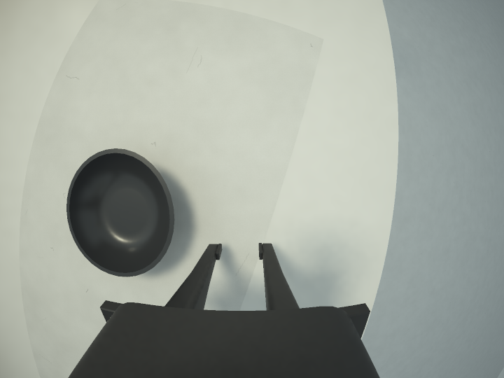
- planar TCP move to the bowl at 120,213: left: 0.09 m, up: 0.02 m
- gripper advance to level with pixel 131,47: 0.03 m
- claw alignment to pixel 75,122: left: 0.14 m, up: 0.09 m
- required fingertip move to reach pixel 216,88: left: 0.02 m, up: 0.11 m, forward: 0.03 m
